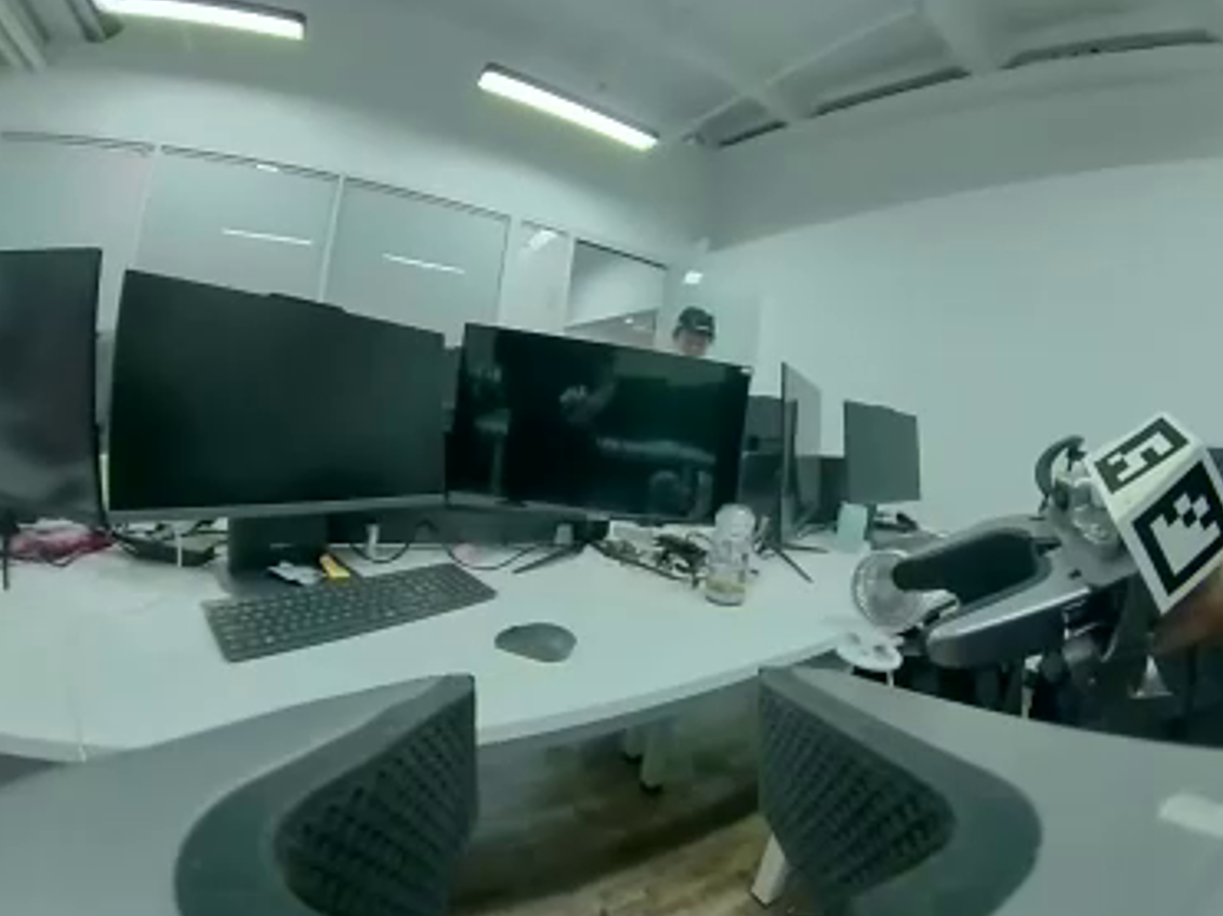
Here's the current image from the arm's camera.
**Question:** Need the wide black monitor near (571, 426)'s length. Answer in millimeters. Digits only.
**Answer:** 602

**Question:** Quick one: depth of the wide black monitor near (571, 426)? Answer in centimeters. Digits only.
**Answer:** 98.9

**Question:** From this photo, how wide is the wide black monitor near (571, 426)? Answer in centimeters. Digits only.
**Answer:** 33.9

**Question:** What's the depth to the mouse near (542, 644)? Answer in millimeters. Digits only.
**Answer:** 625

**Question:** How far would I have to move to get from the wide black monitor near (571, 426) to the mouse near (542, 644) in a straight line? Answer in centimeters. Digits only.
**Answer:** 46.7

